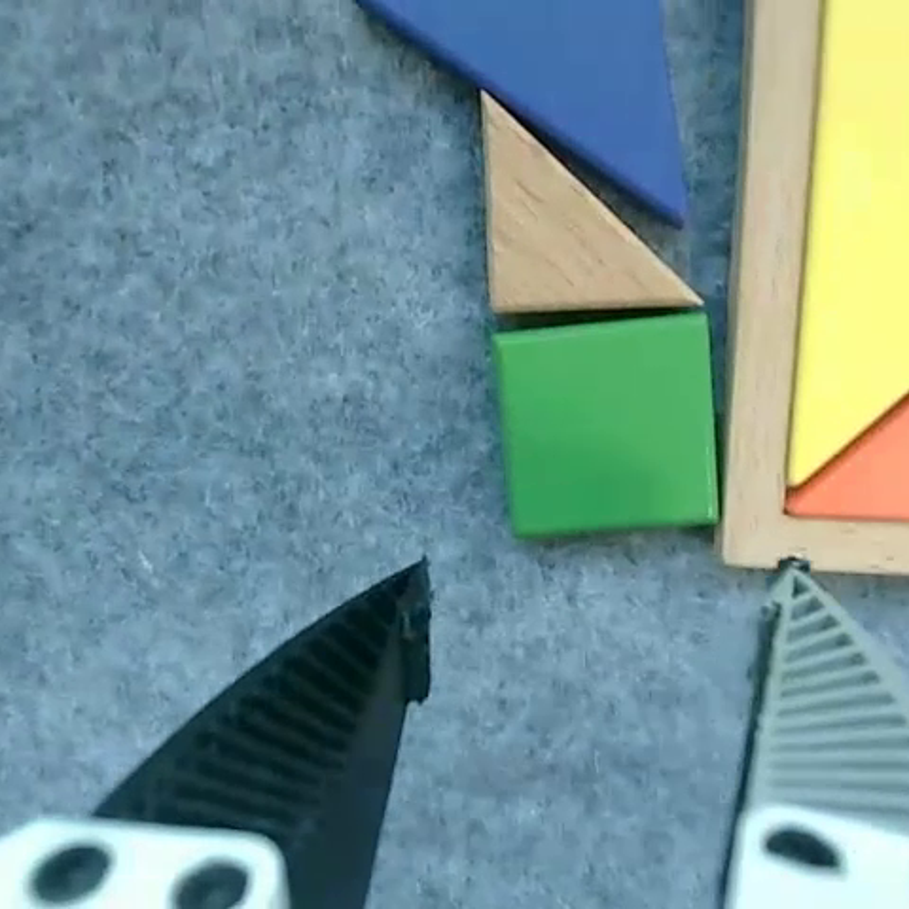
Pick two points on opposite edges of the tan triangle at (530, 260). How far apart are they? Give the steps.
Actual size ≈ 2.3 cm
Edge pixels: (490, 303), (594, 196)
Apparent size = sqrt((594 - 490)^2 + (303 - 196)^2) = 149 px
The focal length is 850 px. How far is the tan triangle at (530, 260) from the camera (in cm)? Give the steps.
Distance = focal length * actual size / apparent size = 850 * 2.3 / 149 = 13.1 cm
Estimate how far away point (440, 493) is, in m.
0.156
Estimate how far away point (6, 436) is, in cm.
16.1
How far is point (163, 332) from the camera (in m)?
0.155
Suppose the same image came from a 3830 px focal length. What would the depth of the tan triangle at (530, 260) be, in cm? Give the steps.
Distance = focal length * actual size / apparent size = 3830 * 2.3 / 149 = 59.1 cm
